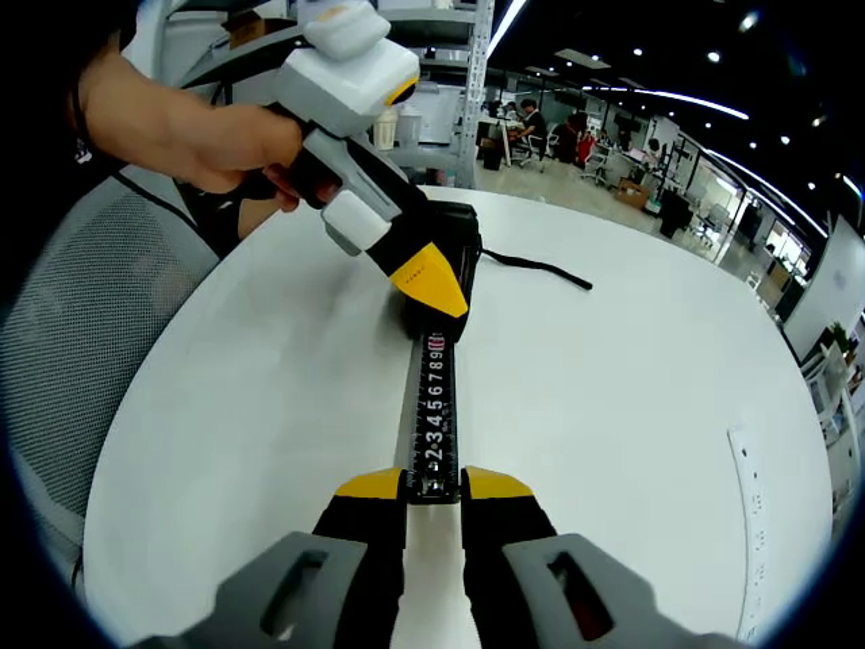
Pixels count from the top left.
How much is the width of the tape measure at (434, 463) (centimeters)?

I'd put it at 2.0 cm.

